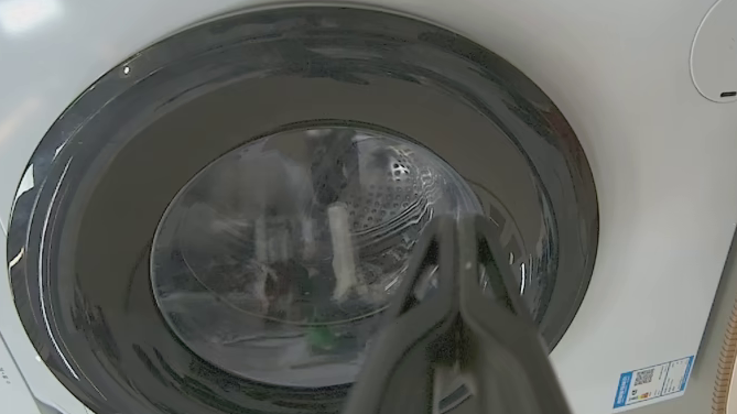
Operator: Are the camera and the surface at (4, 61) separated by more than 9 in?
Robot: Yes
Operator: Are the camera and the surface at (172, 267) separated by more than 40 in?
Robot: No
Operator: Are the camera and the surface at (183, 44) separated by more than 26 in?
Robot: No
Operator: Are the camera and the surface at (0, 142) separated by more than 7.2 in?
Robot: Yes
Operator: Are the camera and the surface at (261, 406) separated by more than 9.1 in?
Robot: Yes
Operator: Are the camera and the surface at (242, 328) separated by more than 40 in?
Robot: No
